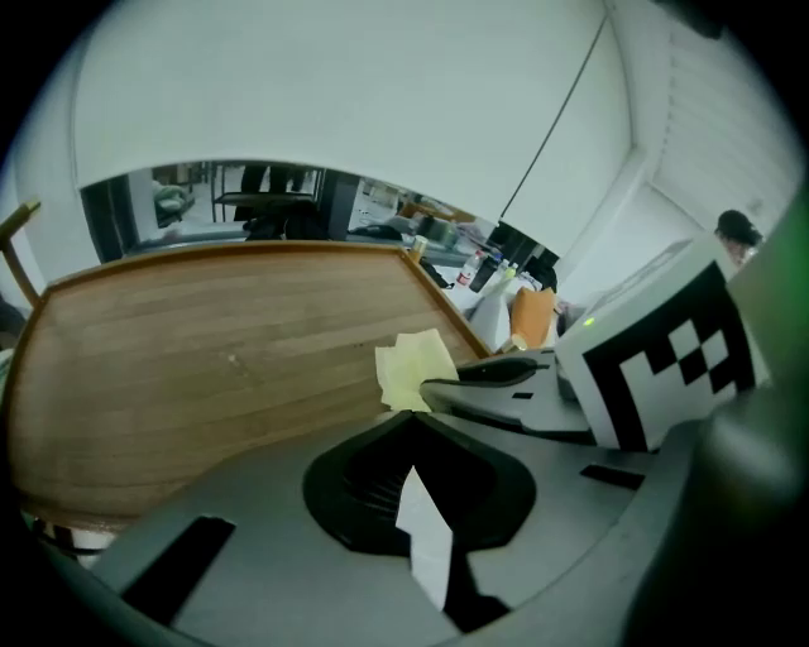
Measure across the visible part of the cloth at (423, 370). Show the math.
Actual size ≈ 7.1 cm
Edges: (377, 379), (455, 365)
Size in pixels = sqrt((455 - 377)^2 + (379 - 365)^2) = 79 px
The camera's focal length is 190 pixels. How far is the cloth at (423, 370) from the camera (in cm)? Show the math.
Distance from the camera = focal length * actual size / size in pixels = 190 * 7.1 / 79 = 17.1 cm
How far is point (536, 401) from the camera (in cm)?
8.0
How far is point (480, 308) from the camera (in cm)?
96.0
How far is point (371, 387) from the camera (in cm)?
16.0
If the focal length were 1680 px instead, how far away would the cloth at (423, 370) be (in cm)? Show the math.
Distance from the camera = focal length * actual size / size in pixels = 1680 * 7.1 / 79 = 151.0 cm
